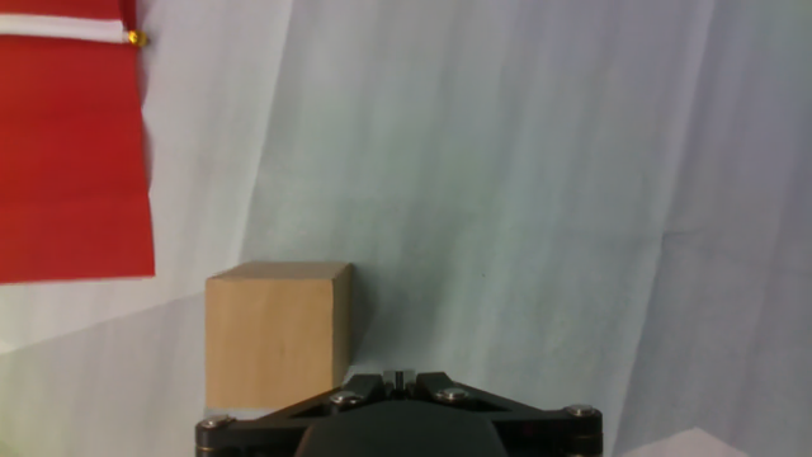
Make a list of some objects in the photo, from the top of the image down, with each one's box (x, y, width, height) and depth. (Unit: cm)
- red flag: [0, 0, 155, 283], 31.3 cm
- wooden cube: [206, 262, 145, 147], 26.0 cm

